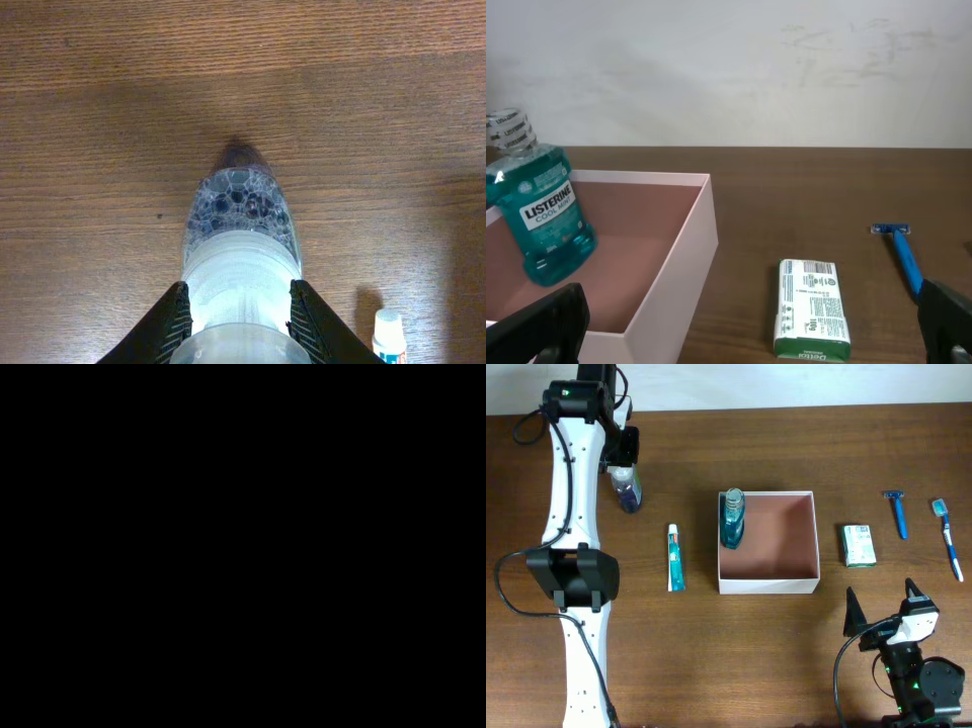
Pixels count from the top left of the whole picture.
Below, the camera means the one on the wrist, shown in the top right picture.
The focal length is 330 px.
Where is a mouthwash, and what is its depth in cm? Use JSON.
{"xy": [538, 219], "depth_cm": 30.0}
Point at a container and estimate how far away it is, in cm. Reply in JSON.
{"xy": [681, 268], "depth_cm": 26.2}
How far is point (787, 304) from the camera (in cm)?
26.9
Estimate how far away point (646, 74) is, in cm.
59.4
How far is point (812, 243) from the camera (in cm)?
37.7
